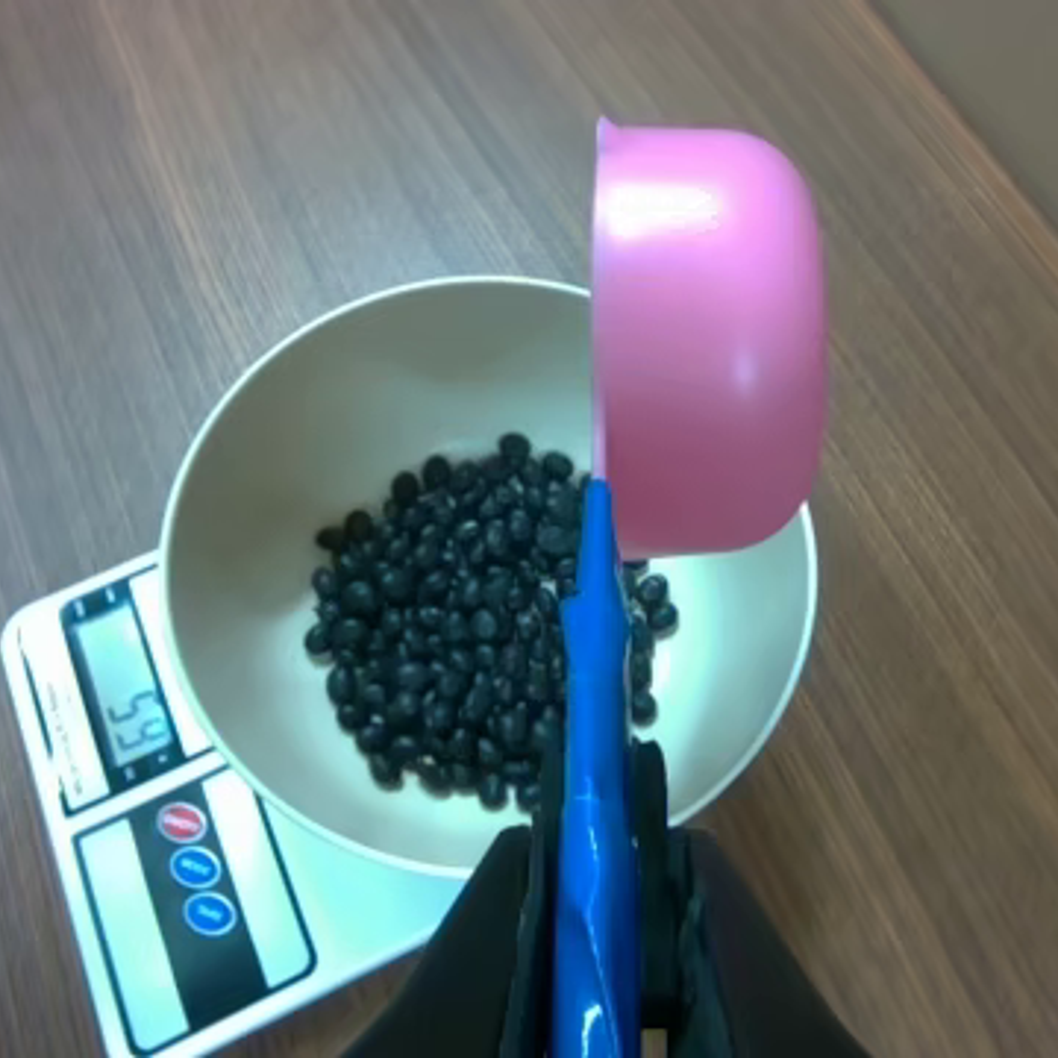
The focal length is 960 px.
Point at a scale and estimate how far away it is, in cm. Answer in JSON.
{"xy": [233, 915], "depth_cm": 27.7}
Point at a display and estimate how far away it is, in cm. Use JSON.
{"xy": [136, 724], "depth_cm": 29.8}
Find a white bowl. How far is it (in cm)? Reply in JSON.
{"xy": [436, 365], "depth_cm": 30.0}
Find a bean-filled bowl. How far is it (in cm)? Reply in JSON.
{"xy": [371, 509], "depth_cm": 31.2}
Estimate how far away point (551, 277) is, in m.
0.412
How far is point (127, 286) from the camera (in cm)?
38.8
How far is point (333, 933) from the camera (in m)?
0.276
